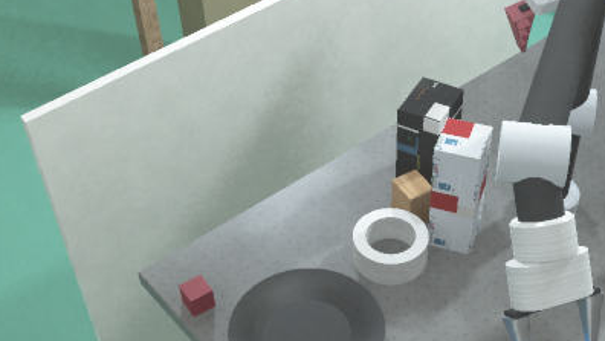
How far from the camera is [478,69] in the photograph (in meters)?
2.314

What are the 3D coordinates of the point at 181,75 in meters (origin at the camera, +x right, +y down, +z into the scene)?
(-0.214, -0.166, 1.724)

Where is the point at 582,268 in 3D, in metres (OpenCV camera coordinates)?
(0.307, 0.107, 1.052)

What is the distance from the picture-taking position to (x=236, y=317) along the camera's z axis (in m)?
1.384

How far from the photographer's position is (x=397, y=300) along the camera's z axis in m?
1.416

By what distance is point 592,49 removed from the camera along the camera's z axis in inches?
51.58

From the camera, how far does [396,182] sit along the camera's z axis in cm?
149.8

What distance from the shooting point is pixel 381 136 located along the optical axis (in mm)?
1679

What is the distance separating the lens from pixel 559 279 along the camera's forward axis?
104.1cm

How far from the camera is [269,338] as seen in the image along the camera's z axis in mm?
1372

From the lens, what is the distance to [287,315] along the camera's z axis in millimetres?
1400
